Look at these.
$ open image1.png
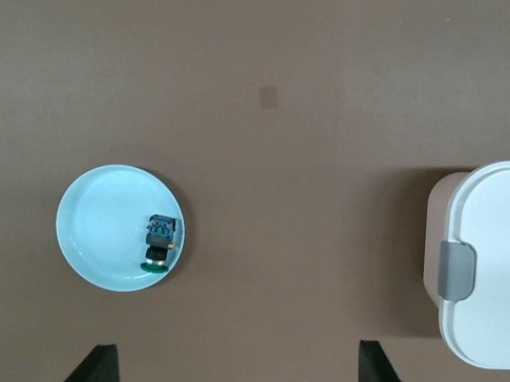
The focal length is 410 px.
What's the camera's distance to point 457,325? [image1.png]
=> The depth is 17.3 inches.
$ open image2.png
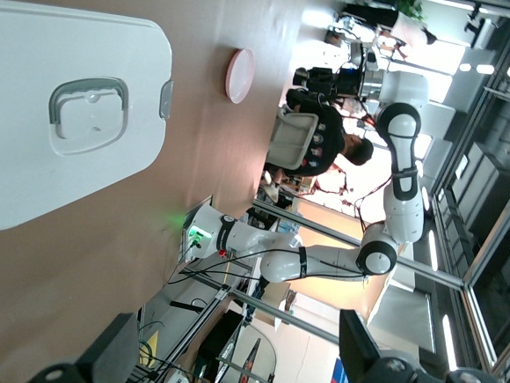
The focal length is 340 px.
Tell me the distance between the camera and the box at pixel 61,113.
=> 15.7 inches from the camera.
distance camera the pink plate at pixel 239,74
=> I'd estimate 44.0 inches.
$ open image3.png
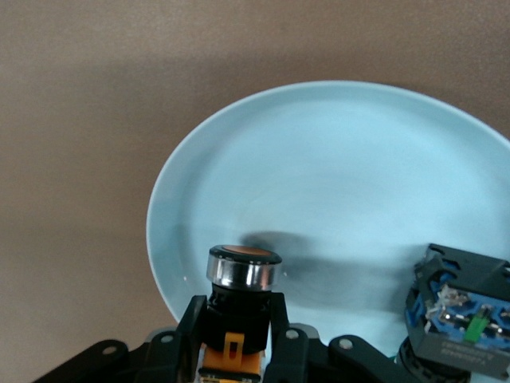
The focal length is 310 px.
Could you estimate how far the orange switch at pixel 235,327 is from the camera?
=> Maybe 5.3 inches.
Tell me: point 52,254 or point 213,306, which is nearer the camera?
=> I'd say point 213,306.
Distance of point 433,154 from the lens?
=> 4.6 inches from the camera.
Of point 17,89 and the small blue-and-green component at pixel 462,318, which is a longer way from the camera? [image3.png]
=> Point 17,89.
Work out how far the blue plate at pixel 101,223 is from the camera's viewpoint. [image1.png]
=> Somewhere near 23.6 inches.
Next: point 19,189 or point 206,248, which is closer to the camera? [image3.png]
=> Going with point 206,248.
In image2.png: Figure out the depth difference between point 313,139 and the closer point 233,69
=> 48.0 inches, approximately.
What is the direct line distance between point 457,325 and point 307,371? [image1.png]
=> It's about 10.3 inches.
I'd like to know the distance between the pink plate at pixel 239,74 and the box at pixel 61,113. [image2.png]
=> That's roughly 31.4 inches.
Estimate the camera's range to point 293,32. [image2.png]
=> The depth is 60.3 inches.
